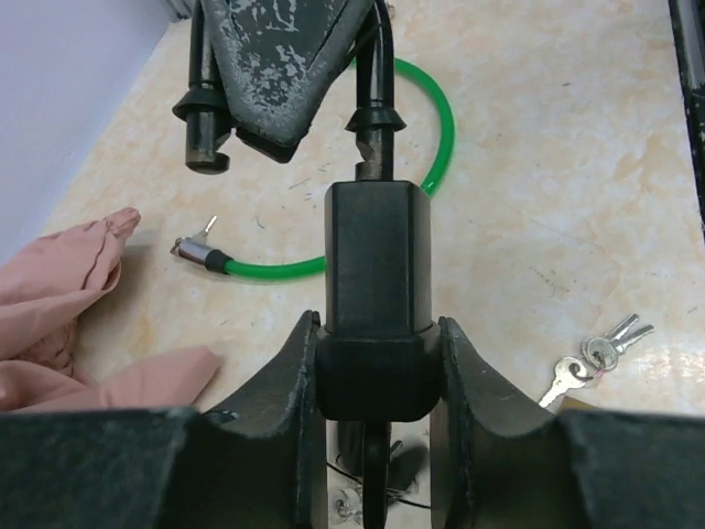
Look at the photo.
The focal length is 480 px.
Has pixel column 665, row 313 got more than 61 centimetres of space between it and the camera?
nope

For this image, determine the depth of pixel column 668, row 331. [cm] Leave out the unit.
27.4

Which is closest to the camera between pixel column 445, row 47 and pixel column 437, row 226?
pixel column 437, row 226

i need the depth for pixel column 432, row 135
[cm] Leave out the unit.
43.6

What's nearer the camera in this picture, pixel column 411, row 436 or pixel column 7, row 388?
pixel column 411, row 436

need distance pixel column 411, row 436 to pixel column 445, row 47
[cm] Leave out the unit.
39.2

